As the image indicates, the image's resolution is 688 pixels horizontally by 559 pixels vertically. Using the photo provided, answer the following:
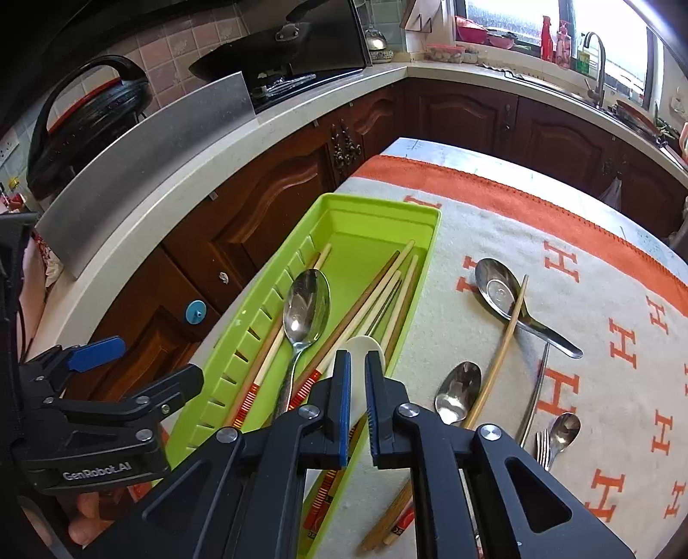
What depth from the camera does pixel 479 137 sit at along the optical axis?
0.66 meters

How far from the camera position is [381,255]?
251mm

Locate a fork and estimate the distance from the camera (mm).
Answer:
(542, 447), 132 mm

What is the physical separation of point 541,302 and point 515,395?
9.4 cm

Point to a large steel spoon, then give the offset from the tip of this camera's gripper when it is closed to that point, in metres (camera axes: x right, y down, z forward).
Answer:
[500, 290], offset (0.127, -0.041, 0.079)

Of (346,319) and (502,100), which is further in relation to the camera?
(502,100)

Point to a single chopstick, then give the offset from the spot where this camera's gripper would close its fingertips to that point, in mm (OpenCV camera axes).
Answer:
[503,344], offset (111, 0, 47)

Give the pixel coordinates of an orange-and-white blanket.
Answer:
(602, 300)

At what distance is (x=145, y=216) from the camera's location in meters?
0.20

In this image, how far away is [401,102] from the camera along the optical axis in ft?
2.18

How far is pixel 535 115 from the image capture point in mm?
502

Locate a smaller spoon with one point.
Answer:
(458, 391)

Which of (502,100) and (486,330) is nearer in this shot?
(486,330)

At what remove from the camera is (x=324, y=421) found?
78mm

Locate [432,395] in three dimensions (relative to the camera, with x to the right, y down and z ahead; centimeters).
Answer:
(5.5, 7.1, 17.4)

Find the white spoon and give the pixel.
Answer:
[358, 344]

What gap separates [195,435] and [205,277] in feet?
0.81

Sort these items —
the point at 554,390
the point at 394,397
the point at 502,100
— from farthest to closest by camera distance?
the point at 502,100 > the point at 554,390 > the point at 394,397

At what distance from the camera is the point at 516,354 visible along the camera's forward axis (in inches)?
7.08

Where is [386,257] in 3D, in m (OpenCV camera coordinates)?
(0.029, -0.036, 0.248)

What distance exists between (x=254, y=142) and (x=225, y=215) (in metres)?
0.11

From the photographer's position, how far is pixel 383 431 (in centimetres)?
7.3

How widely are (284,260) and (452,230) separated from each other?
0.17 m
